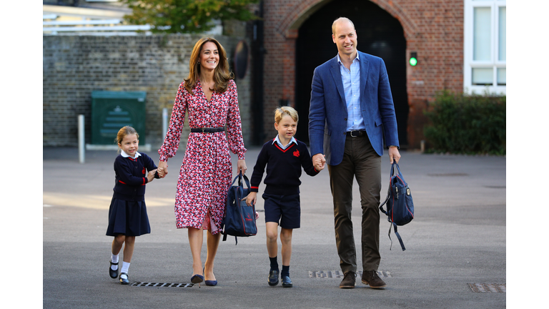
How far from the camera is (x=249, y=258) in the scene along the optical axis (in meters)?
13.2

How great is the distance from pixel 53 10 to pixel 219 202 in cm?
3159

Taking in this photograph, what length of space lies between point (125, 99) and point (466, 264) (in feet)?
83.4

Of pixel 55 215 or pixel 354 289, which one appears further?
pixel 55 215

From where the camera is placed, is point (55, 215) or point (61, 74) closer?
point (55, 215)

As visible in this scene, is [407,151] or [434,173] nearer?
[434,173]

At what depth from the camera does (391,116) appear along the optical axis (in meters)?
11.0

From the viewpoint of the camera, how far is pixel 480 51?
36.7 metres

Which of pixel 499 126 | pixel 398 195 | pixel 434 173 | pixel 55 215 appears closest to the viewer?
pixel 398 195

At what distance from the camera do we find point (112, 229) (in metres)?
11.3

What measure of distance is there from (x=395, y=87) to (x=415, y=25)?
3916 millimetres

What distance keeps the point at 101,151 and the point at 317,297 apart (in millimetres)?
26488

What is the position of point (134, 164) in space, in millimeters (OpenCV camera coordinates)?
(-1139, 84, 11469)

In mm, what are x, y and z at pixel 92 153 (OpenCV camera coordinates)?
(-4540, -27, 35312)

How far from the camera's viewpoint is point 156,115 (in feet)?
123

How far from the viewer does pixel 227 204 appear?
36.2 ft

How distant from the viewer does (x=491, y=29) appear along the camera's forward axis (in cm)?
3603

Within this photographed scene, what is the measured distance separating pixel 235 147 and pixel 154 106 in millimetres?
26117

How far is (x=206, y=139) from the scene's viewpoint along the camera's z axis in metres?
11.2

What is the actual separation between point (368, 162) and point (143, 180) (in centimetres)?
185

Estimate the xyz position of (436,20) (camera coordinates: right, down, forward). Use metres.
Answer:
(4.23, -3.50, 37.00)

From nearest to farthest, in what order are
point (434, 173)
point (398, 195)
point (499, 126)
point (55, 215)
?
point (398, 195)
point (55, 215)
point (434, 173)
point (499, 126)

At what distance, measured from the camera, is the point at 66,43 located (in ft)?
124
